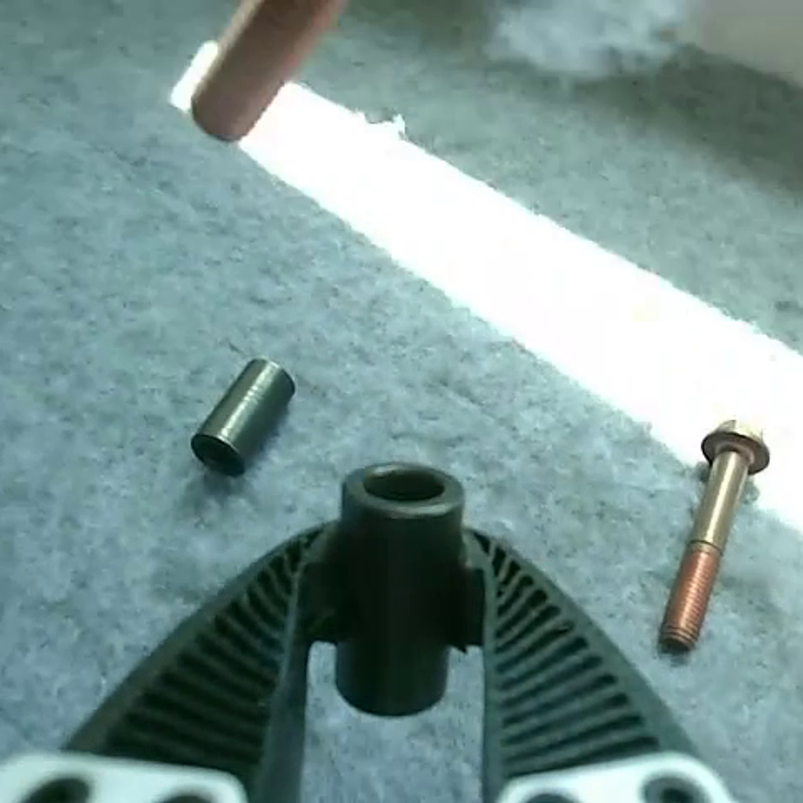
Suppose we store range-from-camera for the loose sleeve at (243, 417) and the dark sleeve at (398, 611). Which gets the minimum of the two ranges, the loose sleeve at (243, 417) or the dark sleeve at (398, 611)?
The dark sleeve.

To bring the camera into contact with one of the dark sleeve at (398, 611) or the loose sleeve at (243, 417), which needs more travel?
The loose sleeve.

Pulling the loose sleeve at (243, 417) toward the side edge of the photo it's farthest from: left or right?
Right.

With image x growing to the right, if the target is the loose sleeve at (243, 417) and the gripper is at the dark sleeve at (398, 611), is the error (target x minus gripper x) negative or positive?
Negative.

